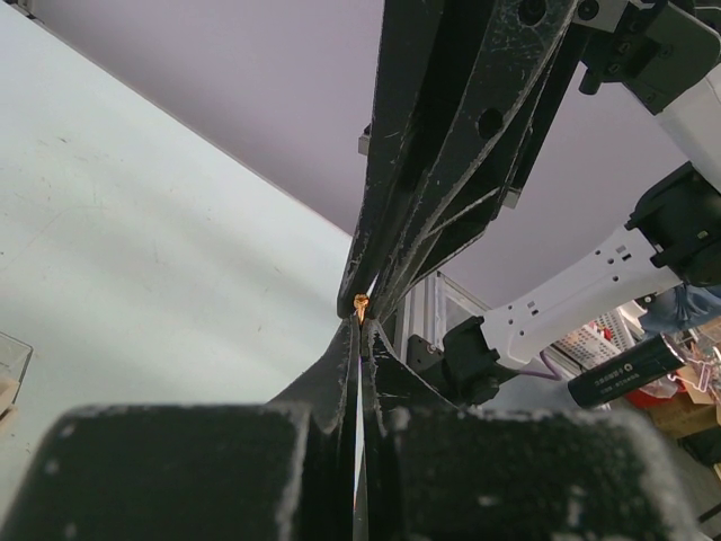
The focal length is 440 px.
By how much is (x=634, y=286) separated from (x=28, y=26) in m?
0.794

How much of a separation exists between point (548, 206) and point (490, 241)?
11.3 cm

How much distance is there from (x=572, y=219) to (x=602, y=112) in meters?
0.182

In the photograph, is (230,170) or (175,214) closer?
(175,214)

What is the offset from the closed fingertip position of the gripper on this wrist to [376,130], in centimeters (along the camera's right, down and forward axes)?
(0.6, -6.8, 0.4)

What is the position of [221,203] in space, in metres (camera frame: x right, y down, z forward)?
(-0.195, -0.096, 0.599)

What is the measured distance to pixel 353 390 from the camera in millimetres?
87

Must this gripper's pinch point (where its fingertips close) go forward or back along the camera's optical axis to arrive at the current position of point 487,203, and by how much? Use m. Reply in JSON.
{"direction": "forward", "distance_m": 0.038}

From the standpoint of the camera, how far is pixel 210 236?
55.1 cm

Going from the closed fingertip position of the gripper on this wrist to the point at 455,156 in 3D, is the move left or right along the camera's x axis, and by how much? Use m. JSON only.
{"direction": "right", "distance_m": 0.032}

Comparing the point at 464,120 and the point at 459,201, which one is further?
the point at 459,201

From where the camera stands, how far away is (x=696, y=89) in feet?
0.839

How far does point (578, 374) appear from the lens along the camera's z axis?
0.861 metres

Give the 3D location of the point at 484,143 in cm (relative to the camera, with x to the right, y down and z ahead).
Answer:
(3.8, -4.1, 13.9)

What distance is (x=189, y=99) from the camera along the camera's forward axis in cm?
69.8

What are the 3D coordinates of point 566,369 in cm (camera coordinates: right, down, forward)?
(43.3, 20.4, 94.1)

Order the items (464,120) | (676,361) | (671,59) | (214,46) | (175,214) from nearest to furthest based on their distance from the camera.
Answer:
(464,120) < (671,59) < (175,214) < (214,46) < (676,361)

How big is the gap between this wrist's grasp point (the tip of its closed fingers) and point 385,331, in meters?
0.511

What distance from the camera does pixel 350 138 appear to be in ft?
2.346

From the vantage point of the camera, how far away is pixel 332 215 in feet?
2.628

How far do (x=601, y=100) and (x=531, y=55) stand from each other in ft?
2.019

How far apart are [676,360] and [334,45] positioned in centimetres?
73.7

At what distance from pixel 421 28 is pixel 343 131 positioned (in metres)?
0.594

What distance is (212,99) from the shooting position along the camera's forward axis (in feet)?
2.282

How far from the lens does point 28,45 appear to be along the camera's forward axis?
556 mm

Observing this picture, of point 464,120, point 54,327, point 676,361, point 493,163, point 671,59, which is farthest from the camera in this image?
point 676,361

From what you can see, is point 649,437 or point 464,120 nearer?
point 649,437
